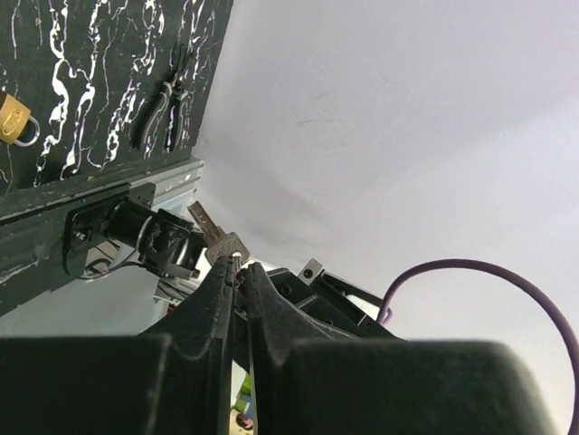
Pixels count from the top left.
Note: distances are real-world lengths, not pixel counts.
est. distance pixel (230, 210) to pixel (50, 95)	50cm
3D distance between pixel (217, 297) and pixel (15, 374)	7cm
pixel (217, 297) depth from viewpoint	10cm
